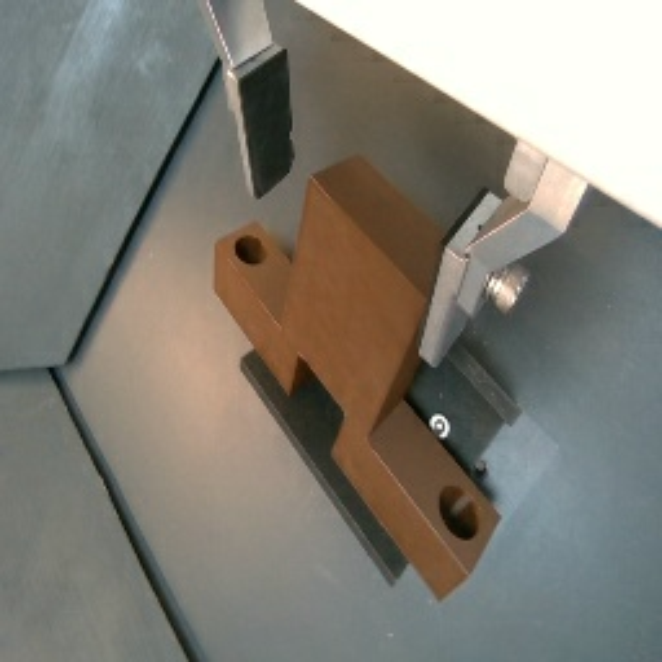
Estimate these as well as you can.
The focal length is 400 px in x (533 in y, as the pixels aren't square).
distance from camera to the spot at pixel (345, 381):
18.4cm.
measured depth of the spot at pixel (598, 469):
19.1cm.
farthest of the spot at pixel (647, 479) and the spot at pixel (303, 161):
The spot at pixel (303, 161).
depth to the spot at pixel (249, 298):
22.0cm.
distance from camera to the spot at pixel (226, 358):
28.1cm.
